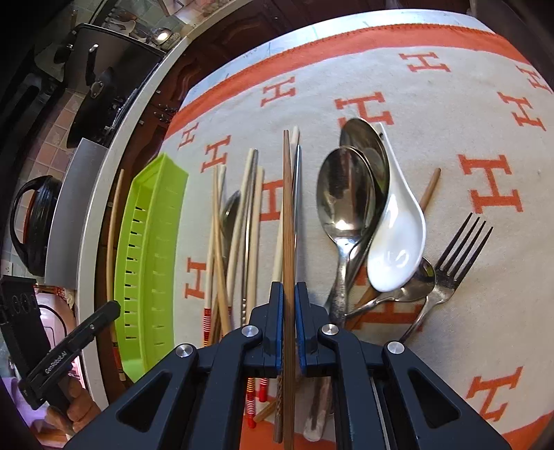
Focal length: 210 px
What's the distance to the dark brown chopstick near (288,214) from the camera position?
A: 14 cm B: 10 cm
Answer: A
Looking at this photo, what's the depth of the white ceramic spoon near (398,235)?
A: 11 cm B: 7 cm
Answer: A
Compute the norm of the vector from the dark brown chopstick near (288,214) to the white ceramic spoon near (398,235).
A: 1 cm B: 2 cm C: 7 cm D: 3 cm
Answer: C
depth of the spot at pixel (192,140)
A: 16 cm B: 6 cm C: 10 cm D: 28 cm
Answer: D
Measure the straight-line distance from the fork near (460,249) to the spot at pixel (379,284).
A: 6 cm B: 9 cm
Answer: A
